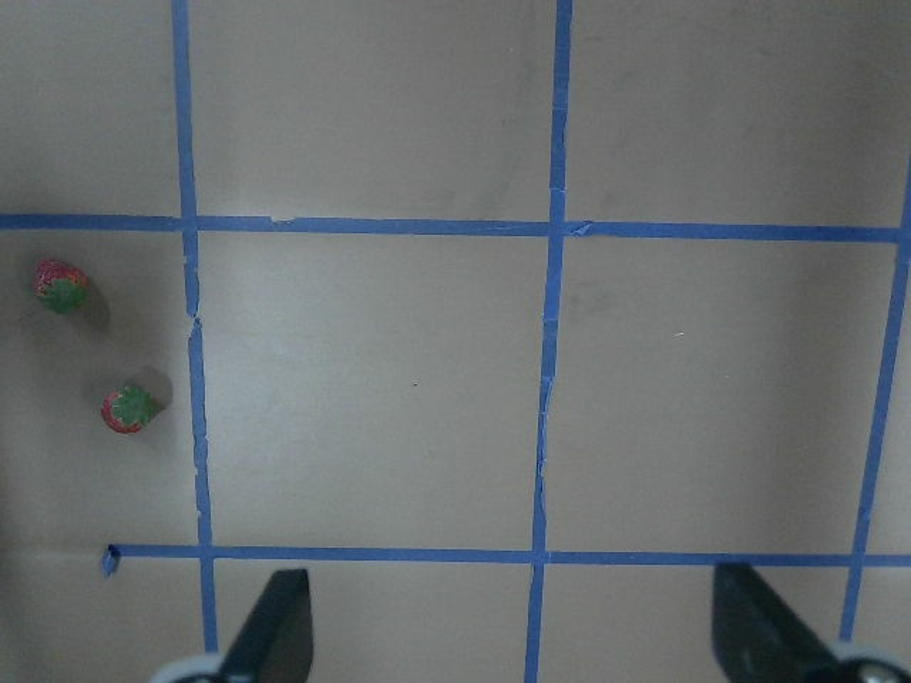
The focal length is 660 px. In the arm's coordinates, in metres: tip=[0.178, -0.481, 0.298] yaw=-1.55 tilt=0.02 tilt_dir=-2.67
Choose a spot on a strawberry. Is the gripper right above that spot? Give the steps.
Strawberry: pixel (61, 285)
Spot straight below the gripper: (474, 372)
Gap right in the image: about -0.263 m
Gap up in the image: about 0.069 m
Image right, in the arm's axes = (cos(yaw), sin(yaw)) = (cos(-1.55), sin(-1.55)) = (0.021, -1.000)
Image up, in the arm's axes = (-sin(yaw), cos(yaw)) = (1.000, 0.021)
Move = gap right * image right + gap up * image up = -0.263 * (0.021, -1.000) + 0.069 * (1.000, 0.021) = (0.063, 0.264) m
New position = tip + move = (0.178, -0.481) + (0.063, 0.264) = (0.241, -0.217) m
Distance to move = sqrt(0.063^2 + 0.264^2) = 0.271 m
Lined up (within 0.02 m)? 0.271 >= 0.02, so no
